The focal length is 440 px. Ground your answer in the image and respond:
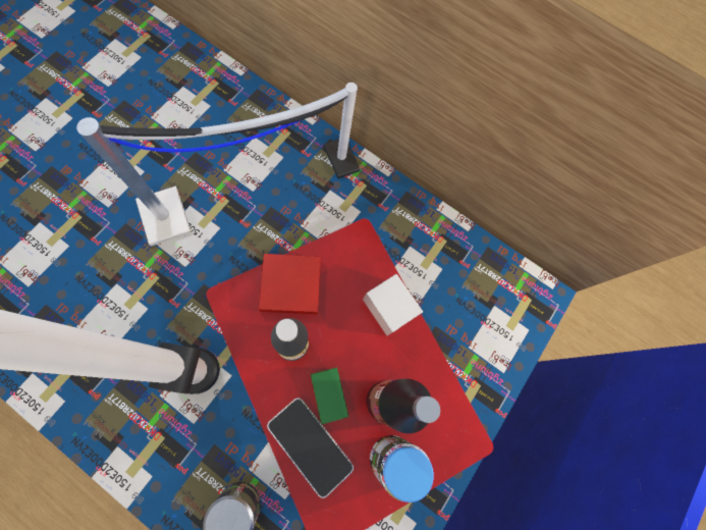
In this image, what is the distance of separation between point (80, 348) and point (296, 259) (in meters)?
0.47

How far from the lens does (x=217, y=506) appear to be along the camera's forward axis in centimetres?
66.1

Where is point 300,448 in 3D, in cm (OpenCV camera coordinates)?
(-9.5, 32.4, 78.5)

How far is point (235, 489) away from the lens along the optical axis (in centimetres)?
70.8

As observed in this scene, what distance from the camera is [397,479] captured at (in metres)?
0.66

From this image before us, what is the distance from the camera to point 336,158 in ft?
3.08

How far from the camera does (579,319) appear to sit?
1.69 metres

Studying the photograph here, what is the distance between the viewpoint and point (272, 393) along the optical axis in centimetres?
81.2

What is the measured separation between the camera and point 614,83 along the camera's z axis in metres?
0.53

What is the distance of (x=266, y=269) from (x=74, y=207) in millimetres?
419

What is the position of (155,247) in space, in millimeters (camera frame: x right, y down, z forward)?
(-397, -37, 865)

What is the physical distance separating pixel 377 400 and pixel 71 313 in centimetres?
59.6

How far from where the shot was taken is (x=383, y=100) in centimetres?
81.8

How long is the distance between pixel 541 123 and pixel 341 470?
0.66 m

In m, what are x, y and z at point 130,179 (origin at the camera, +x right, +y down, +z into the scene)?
(-0.361, -0.139, 0.695)

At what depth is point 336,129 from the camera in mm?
975
